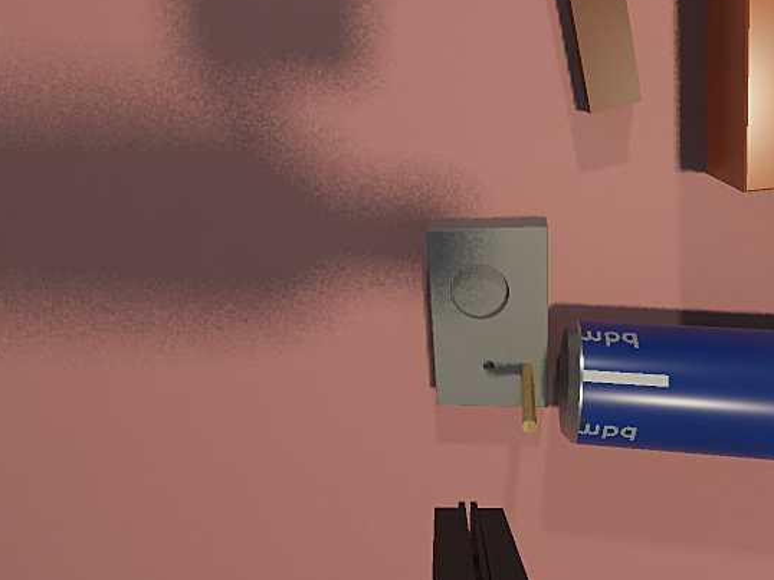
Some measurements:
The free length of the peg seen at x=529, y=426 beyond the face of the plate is 5.0cm.
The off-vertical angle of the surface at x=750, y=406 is 75 degrees.
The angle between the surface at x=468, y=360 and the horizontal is 0 degrees.
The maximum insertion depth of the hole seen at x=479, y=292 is 0.4cm.
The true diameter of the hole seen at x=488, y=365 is 0.5cm.
